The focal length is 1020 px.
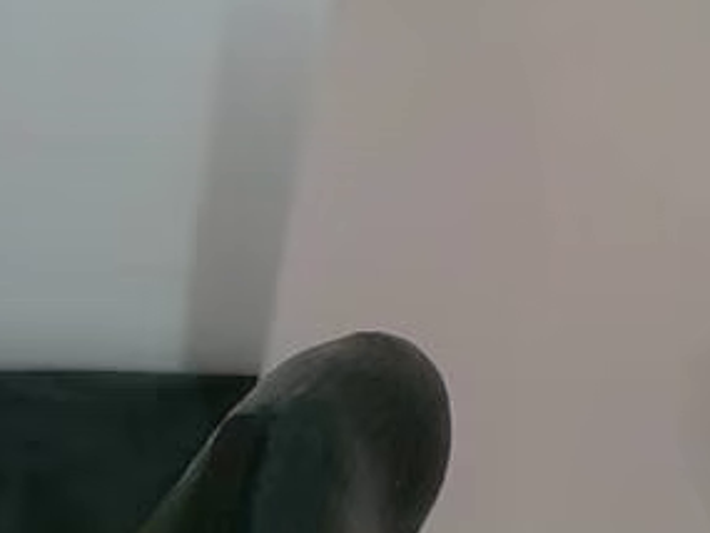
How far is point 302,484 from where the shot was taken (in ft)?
0.23

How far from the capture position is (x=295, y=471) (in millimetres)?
72

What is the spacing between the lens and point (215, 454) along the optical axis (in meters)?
0.07

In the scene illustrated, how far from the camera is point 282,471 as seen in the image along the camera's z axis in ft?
0.23
